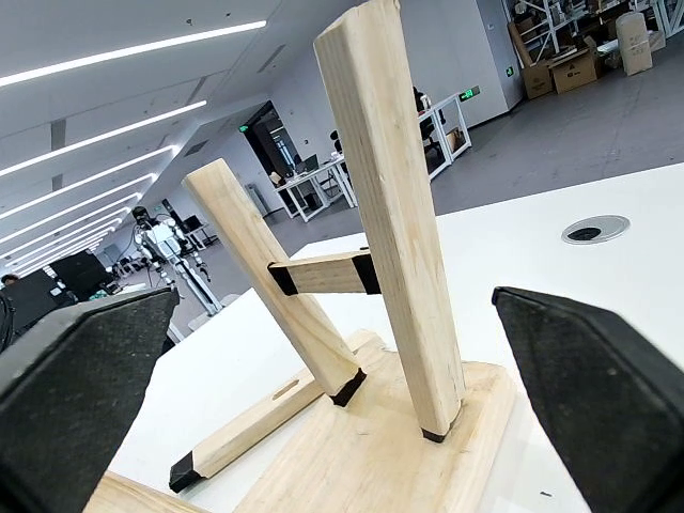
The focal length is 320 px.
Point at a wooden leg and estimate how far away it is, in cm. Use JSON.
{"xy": [361, 50], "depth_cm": 11.8}
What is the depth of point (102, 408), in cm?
6.7
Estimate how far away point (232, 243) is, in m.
0.257
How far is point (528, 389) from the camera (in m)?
0.078
